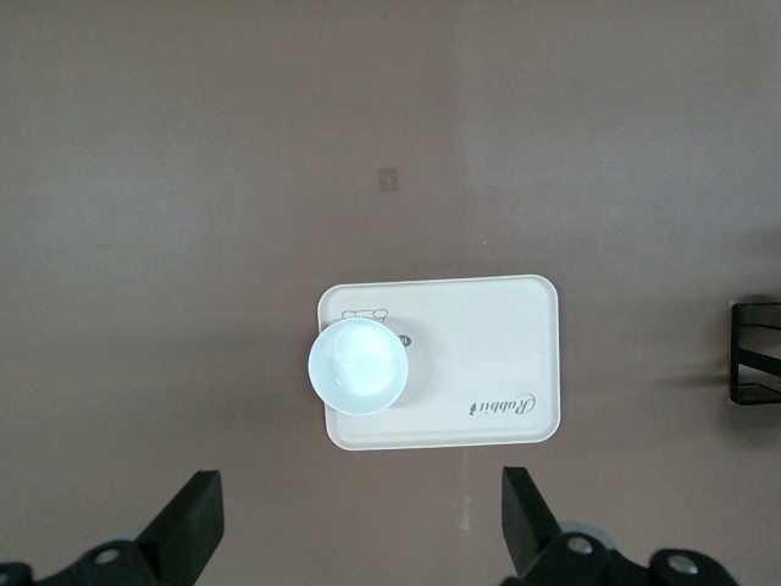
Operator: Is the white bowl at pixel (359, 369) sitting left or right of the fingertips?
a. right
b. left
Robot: b
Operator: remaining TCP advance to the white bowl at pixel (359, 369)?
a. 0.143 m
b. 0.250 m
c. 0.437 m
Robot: c
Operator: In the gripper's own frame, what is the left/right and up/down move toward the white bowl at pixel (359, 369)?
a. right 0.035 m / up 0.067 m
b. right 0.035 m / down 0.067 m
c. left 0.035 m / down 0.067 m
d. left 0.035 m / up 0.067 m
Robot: c
